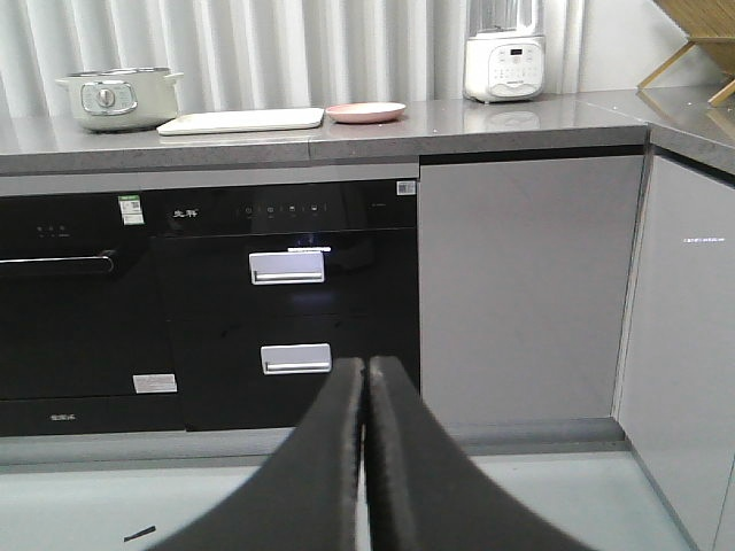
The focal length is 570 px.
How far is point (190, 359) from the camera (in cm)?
135.9
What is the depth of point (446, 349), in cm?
132.8
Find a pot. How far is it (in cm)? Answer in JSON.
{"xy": [118, 99], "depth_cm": 130.8}
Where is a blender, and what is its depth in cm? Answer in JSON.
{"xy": [502, 52], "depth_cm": 148.1}
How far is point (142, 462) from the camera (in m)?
1.485
